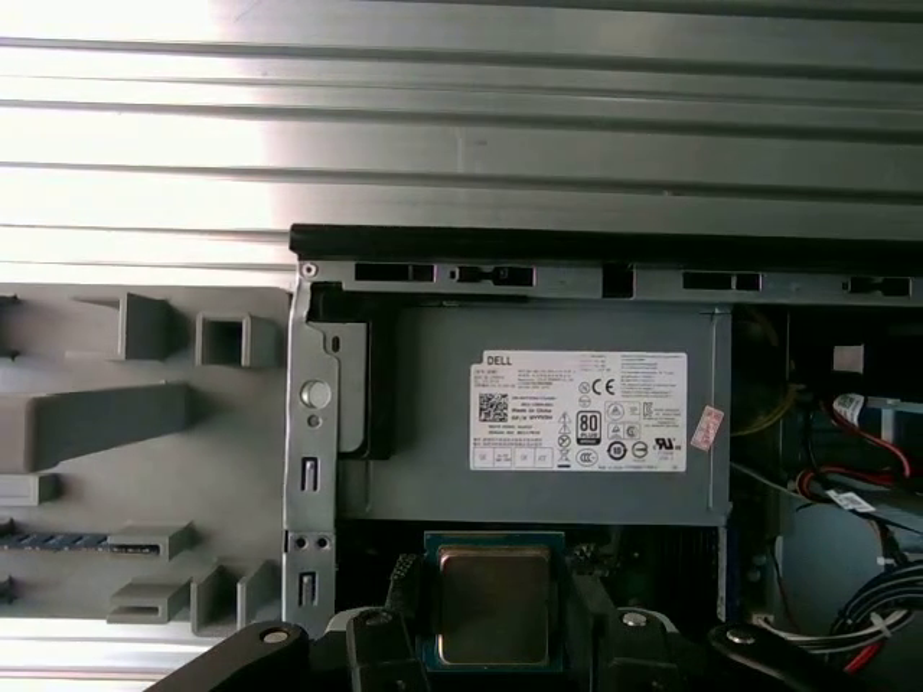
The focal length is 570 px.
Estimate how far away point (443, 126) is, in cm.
36.4
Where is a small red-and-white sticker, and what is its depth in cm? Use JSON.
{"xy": [705, 428], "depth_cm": 20.5}
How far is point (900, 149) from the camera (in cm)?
36.4
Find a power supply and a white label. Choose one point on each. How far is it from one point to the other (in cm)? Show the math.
Power supply: pixel (548, 431), depth ~ 20.4 cm
White label: pixel (580, 411), depth ~ 20.4 cm
Offset in the image plane ~ 1.3 cm
Depth offset = 20.4 - 20.4 = 0.0 cm
Straight-line distance = sqrt(offset in the image plane**2 + depth offset**2) = sqrt(1.3**2 + 0.0**2) = 1.3 cm
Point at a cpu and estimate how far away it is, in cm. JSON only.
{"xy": [496, 606], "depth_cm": 15.0}
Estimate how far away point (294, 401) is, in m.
0.190
